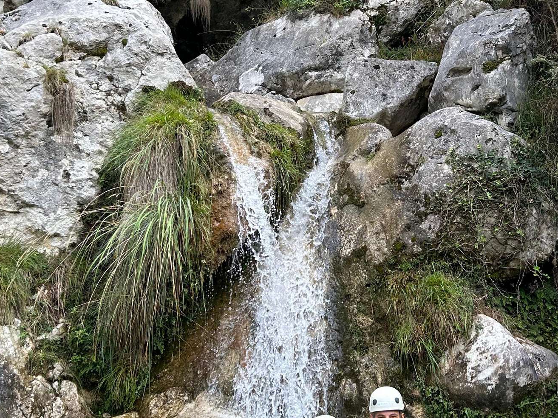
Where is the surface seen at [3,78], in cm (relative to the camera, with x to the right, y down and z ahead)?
(-276, -132, 596)

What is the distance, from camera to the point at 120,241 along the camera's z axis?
16.6 feet

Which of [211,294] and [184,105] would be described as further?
[184,105]

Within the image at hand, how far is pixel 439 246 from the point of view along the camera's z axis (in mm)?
5088

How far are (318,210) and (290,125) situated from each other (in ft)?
4.21

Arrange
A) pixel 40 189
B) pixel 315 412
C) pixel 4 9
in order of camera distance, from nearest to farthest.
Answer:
pixel 315 412 → pixel 40 189 → pixel 4 9

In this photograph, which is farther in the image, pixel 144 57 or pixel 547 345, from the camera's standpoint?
pixel 144 57

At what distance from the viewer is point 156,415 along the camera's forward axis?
16.0ft

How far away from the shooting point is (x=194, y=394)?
4972mm

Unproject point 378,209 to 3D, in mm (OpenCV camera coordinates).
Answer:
(993, 4, 5493)

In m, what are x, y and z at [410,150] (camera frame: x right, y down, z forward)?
(1.34, -0.60, 5.58)

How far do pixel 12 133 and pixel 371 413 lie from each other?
4.65 meters

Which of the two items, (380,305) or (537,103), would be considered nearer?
(380,305)

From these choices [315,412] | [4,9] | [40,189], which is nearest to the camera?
[315,412]

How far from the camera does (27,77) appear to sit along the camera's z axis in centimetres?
605

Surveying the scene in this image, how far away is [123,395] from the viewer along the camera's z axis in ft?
16.6

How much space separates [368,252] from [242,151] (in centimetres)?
174

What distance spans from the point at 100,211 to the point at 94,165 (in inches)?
20.8

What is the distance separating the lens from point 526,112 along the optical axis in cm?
611

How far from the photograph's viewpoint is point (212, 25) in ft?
37.6

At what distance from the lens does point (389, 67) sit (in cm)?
748

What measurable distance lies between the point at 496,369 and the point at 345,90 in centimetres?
440

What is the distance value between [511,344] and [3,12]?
812cm
